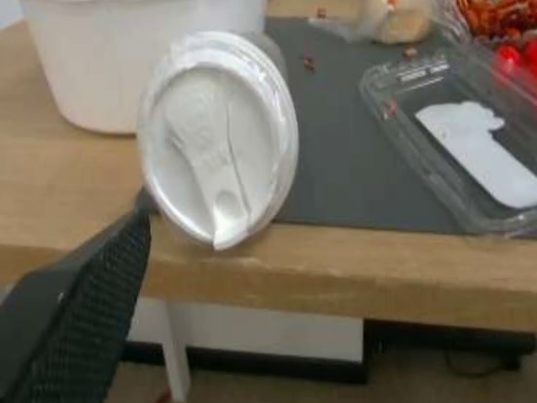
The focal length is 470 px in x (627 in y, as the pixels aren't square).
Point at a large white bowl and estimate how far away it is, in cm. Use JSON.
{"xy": [107, 8], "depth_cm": 32.9}
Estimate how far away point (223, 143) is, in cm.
24.5
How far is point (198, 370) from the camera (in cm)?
122.3
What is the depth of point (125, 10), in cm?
33.0
